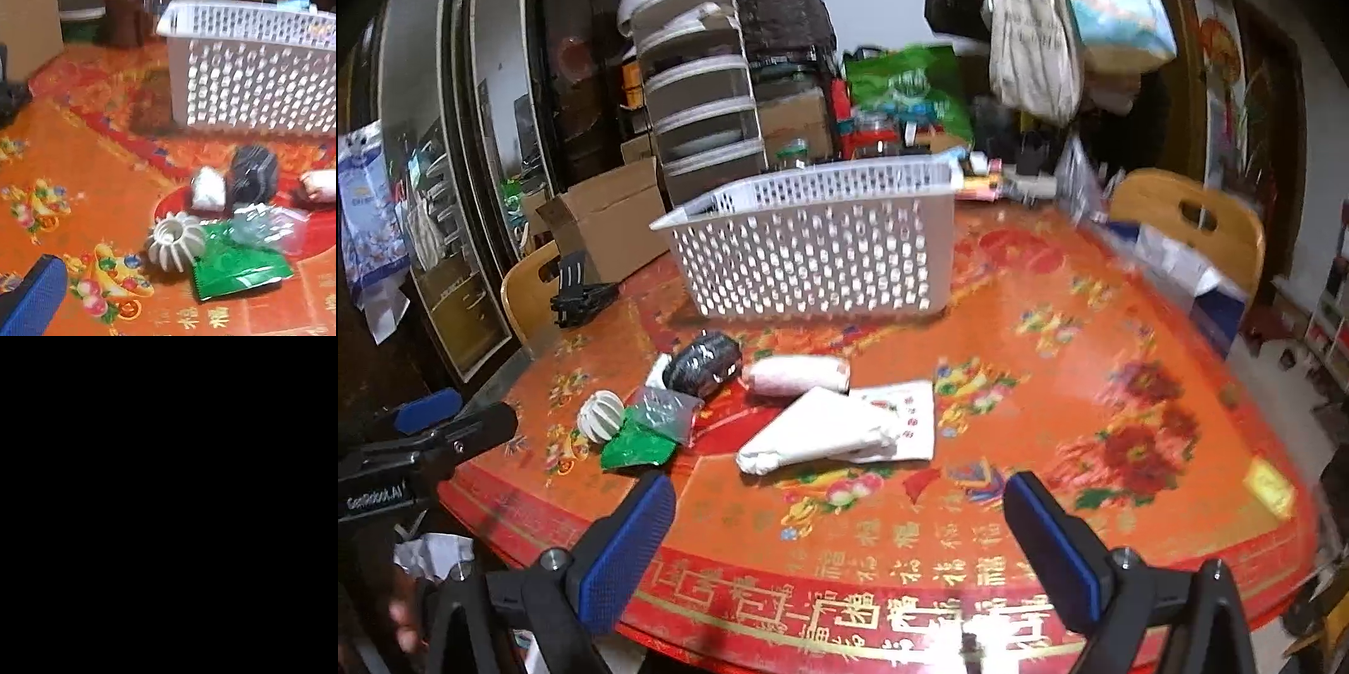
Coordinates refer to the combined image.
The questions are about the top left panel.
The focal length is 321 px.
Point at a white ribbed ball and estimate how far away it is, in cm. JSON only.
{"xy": [177, 242], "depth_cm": 21.0}
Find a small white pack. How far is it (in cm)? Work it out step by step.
Location: (209, 187)
Endpoints: (207, 211), (209, 167)
Span in the image = sqrt((209 - 207)^2 + (211 - 167)^2) = 44 px
Real span: about 3.8 cm
Depth = focal length * real span / span in the image = 321 * 3.8 / 44 = 27.7 cm
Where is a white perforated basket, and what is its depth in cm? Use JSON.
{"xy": [278, 81], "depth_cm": 31.4}
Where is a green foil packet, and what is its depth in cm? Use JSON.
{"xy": [236, 268], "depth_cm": 21.6}
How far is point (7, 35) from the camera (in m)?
0.394
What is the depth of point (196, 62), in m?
0.302
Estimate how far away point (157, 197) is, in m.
0.289
